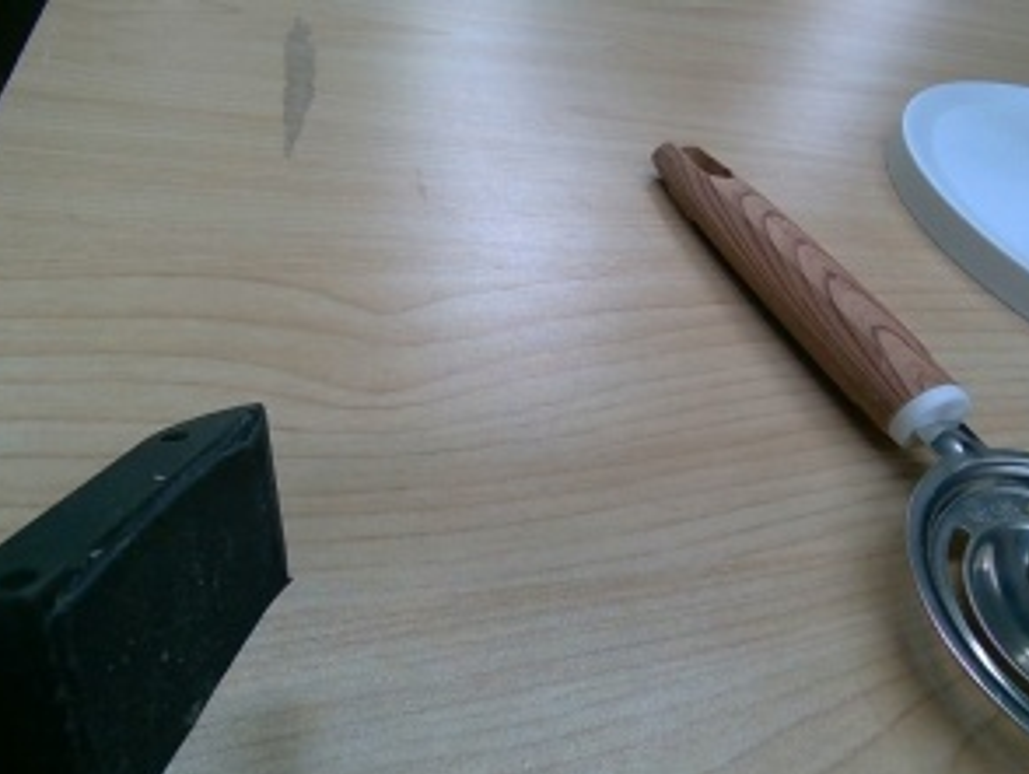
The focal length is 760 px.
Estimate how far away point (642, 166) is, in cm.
24.1
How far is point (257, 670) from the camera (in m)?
0.113
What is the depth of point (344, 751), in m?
0.108
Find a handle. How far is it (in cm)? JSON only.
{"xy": [848, 330], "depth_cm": 17.7}
